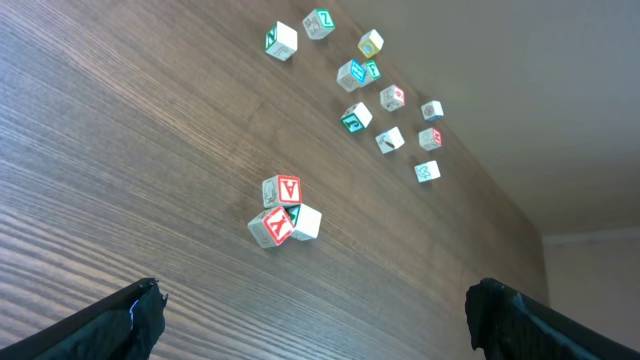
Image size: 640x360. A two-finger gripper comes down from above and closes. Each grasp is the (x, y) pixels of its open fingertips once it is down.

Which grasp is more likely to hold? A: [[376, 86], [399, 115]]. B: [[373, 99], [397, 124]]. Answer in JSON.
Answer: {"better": "A", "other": "misses"}

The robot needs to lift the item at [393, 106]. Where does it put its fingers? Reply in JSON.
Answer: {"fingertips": [[376, 86], [400, 111]]}

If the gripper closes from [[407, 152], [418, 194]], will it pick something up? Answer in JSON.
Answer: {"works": false, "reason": "misses"}

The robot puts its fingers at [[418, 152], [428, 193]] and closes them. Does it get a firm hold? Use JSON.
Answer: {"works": true}

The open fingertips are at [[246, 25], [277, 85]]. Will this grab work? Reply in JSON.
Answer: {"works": false, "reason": "misses"}

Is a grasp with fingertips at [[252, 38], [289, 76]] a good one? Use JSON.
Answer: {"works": false, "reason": "slips"}

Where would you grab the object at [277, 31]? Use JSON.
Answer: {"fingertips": [[261, 17], [292, 74]]}

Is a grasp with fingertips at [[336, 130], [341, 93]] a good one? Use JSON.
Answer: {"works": false, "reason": "slips"}

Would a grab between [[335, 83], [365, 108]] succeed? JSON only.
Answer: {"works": false, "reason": "misses"}

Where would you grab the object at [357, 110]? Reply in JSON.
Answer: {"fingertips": [[349, 138], [353, 101]]}

